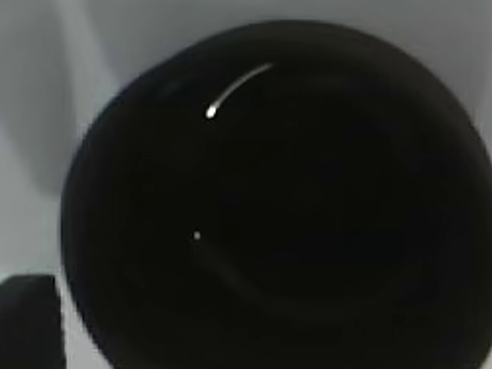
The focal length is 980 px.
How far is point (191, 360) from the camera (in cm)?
14.1
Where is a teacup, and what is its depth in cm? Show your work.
Location: (287, 262)
Edges: (95, 342), (484, 147)
Size in the image = sqrt((484 - 95)^2 + (342 - 147)^2) = 435 px
True size ≈ 6.2 cm
Depth = focal length * true size / size in the image = 980 * 6.2 / 435 = 14.0 cm
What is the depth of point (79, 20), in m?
0.147
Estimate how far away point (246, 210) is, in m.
0.142
